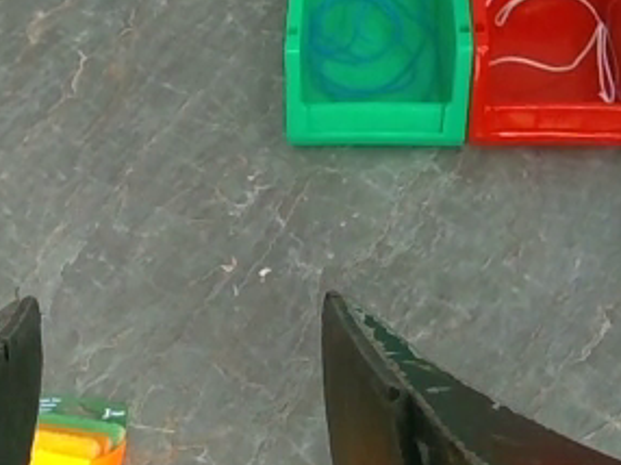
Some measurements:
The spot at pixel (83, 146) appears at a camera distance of 63.0cm.
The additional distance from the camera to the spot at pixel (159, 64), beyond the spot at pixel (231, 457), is 13.8cm.
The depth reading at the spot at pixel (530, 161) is 61.7cm.
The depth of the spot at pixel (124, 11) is 68.8cm.
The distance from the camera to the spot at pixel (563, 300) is 57.0cm.
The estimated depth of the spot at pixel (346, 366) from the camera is 12.8cm.
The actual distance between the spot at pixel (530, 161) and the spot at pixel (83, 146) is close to 32.4cm.
